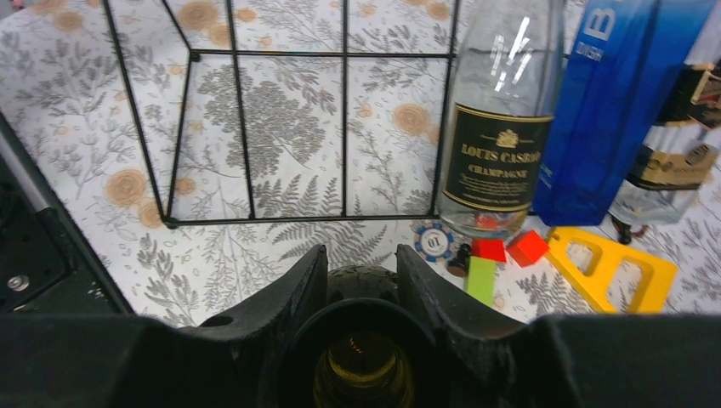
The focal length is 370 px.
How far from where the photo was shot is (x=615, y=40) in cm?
26.8

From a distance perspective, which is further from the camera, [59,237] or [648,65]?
[59,237]

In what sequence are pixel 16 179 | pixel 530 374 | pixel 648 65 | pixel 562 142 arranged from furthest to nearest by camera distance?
pixel 16 179
pixel 562 142
pixel 648 65
pixel 530 374

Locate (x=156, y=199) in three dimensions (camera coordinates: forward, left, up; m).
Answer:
(0.329, 0.186, 0.008)

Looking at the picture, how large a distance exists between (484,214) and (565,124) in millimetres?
113

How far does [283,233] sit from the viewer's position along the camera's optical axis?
0.363 metres

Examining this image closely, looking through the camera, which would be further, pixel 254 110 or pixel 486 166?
pixel 254 110

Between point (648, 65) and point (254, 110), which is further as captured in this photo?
point (254, 110)

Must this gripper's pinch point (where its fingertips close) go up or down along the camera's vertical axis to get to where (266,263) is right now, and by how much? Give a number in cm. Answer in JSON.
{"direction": "down", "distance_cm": 3.5}

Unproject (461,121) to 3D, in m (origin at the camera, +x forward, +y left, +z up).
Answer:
(0.288, -0.076, 0.068)

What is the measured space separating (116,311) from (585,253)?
0.460 meters

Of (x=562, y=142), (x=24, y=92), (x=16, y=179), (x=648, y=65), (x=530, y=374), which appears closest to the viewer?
(x=530, y=374)

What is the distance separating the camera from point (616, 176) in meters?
0.324

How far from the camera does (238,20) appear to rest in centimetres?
43.3

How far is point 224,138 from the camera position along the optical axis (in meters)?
0.388

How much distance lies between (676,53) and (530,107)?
0.114 m

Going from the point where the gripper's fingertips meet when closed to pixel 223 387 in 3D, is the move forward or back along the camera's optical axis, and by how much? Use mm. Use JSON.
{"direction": "back", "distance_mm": 97}

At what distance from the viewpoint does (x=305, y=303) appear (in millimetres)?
99

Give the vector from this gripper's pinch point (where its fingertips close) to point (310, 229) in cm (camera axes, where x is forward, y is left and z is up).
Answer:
(21.7, 5.2, -0.3)

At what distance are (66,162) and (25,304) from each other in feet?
0.456

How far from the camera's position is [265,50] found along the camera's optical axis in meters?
0.423

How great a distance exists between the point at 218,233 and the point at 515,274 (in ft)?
0.979

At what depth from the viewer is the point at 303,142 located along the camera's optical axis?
1.292 ft

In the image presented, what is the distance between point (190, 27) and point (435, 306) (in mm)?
466

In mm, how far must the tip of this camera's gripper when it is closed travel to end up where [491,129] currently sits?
175

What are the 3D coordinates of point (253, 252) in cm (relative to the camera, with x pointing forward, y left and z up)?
(35.6, 10.7, -4.2)

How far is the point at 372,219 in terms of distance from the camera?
372 millimetres
